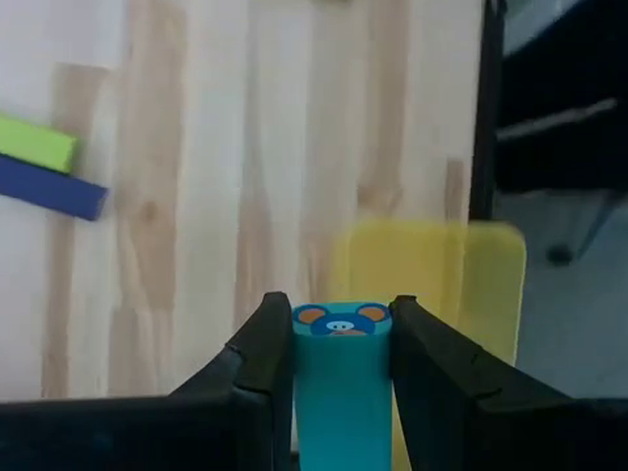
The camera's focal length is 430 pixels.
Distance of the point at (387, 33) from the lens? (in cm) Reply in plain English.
The estimated depth of the point at (387, 33) from the camera is 33.3 centimetres.
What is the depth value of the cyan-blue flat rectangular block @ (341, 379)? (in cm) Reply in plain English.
By my estimate, the cyan-blue flat rectangular block @ (341, 379) is 9.1 centimetres from the camera.
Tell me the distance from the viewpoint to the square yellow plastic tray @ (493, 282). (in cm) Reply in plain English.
Relative to the camera, the square yellow plastic tray @ (493, 282) sits at a depth of 32.3 centimetres.
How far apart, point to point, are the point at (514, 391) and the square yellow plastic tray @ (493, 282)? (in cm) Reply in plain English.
The actual distance between the point at (514, 391) and the square yellow plastic tray @ (493, 282) is close to 28.4 centimetres.
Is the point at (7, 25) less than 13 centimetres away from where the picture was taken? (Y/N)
N
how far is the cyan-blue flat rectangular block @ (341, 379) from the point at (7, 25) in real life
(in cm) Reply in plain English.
Straight-line distance, the point at (7, 25) to the cyan-blue flat rectangular block @ (341, 379): 32.8 centimetres.
